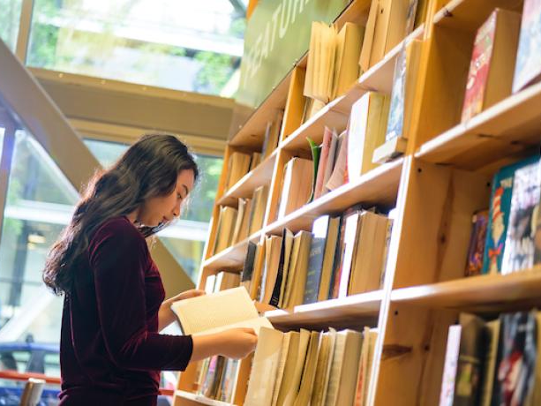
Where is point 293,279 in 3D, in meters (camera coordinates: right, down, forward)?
(0.07, 0.23, 2.44)

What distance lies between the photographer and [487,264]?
152 cm

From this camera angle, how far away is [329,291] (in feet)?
7.28

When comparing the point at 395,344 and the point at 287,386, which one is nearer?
the point at 395,344

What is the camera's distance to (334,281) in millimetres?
2198

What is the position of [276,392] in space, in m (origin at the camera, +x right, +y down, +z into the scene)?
(0.02, 0.50, 2.16)

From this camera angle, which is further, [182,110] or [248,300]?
[182,110]

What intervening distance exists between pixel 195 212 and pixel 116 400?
329cm

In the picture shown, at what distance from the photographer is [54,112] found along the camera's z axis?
15.1 feet

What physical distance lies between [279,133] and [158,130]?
83.2 inches

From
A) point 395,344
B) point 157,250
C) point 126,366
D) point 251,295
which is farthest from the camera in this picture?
point 157,250

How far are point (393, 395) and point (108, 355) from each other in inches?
27.8

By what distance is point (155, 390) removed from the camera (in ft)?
6.81

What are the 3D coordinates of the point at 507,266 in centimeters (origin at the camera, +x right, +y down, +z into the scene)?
(38, 10, 132)

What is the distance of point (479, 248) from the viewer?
5.22ft

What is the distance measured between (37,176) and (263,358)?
10.6 ft

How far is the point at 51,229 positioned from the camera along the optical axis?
504cm

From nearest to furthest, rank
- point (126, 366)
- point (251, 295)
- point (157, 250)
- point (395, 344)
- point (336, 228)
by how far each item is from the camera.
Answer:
point (395, 344)
point (126, 366)
point (336, 228)
point (251, 295)
point (157, 250)

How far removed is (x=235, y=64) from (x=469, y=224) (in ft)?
12.5

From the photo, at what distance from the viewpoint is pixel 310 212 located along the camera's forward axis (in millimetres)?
2402

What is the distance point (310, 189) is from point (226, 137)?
8.48 feet

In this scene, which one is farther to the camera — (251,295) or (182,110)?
(182,110)

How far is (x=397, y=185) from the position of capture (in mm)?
1944
